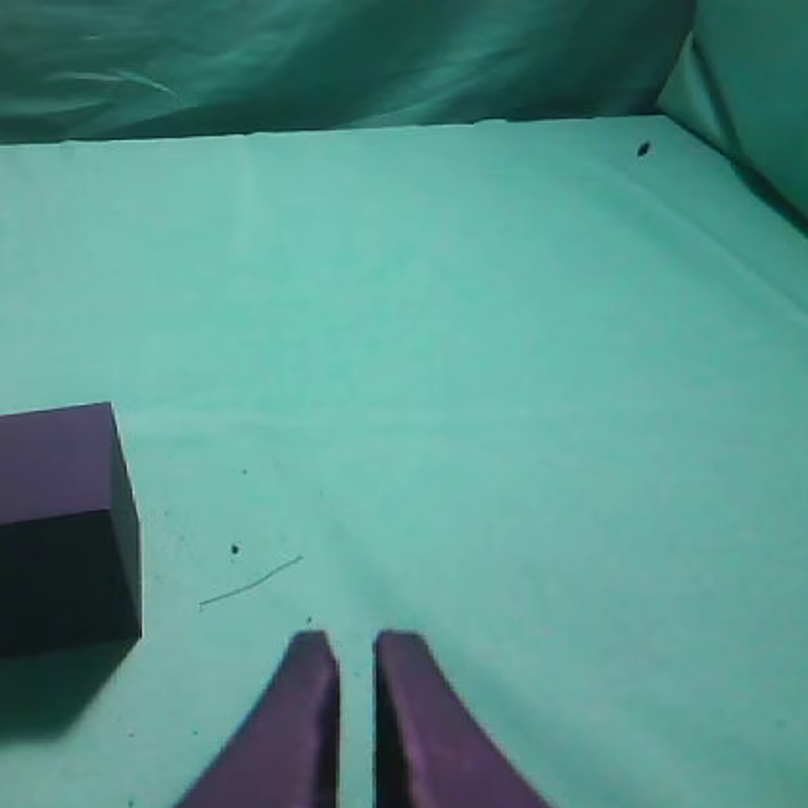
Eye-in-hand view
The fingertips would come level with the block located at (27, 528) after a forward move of 137 mm.
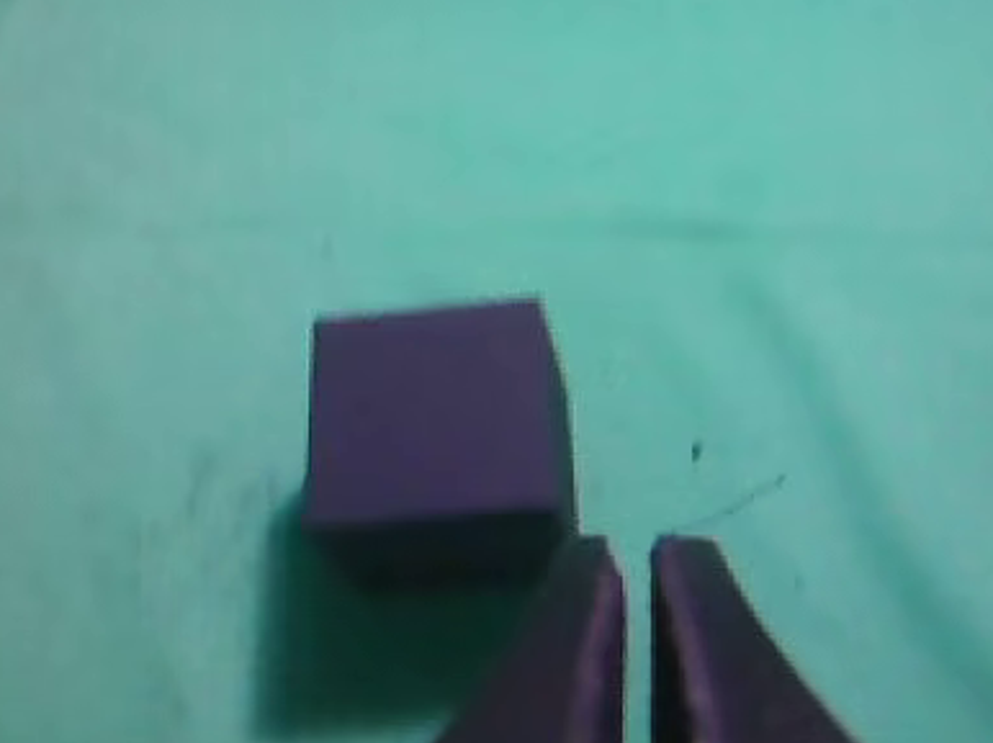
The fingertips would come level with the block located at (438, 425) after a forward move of 155 mm.
